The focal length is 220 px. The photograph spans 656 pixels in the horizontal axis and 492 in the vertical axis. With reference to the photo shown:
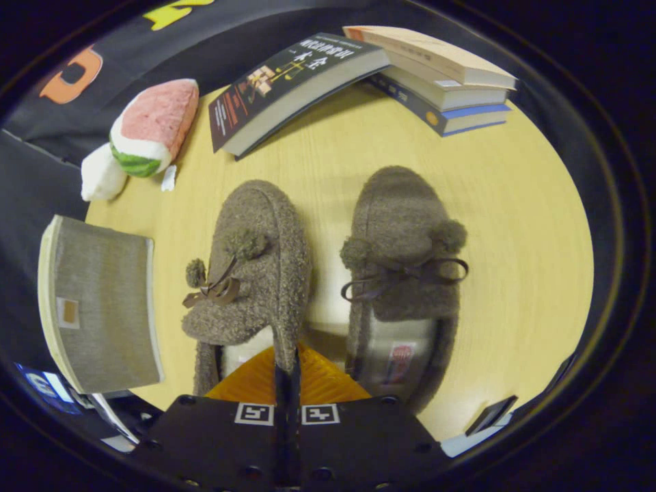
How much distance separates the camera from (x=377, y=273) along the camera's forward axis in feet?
0.479

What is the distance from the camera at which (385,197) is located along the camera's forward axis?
0.541 feet

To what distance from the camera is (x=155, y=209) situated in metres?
0.278

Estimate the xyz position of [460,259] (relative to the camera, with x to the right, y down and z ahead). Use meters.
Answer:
(0.129, 0.013, 0.184)

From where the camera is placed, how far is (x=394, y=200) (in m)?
0.161

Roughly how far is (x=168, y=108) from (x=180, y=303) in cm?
37.3

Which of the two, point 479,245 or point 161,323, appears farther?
point 161,323

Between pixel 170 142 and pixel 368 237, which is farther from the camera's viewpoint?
pixel 170 142

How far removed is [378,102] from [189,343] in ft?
1.529

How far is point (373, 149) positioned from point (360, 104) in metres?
0.116

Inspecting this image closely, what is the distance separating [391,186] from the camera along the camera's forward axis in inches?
6.59

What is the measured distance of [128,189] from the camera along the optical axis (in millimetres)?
322

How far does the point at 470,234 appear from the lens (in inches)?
7.47

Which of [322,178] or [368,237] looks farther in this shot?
[322,178]

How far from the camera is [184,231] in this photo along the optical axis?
25.0 cm

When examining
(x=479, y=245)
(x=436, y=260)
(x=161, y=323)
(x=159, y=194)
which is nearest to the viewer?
(x=436, y=260)

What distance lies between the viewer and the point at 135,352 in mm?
178

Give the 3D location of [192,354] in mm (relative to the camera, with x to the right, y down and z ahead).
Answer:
(-161, 155, 201)

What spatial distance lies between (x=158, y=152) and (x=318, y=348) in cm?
36.5

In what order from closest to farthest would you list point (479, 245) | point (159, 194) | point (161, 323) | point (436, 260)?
1. point (436, 260)
2. point (479, 245)
3. point (161, 323)
4. point (159, 194)

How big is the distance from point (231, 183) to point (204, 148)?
0.130 metres

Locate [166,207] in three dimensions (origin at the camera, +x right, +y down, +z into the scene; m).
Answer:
(-0.249, -0.073, 0.272)

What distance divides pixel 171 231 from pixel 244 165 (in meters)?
0.152
